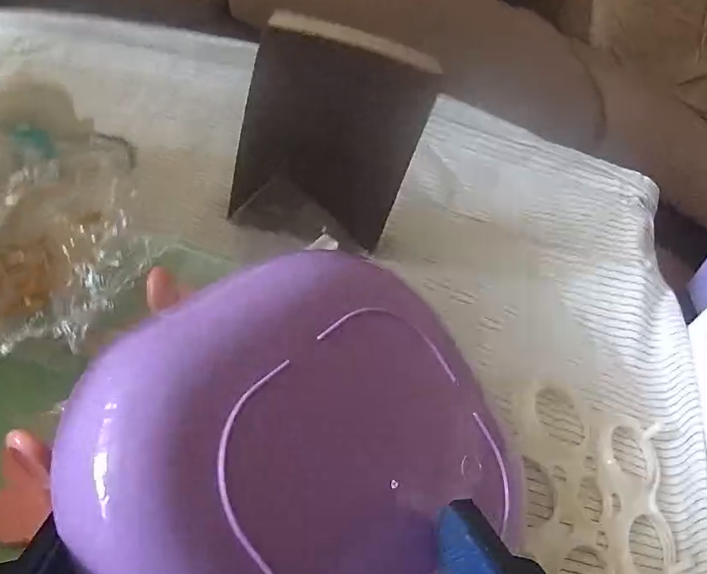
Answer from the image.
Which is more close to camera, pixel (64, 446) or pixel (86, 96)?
pixel (64, 446)
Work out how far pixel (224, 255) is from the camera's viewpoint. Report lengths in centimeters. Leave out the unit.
21.9
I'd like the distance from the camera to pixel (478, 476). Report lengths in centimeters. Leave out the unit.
12.4
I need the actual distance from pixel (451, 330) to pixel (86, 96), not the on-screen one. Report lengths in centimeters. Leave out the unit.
24.9
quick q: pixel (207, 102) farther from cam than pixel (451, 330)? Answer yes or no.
yes
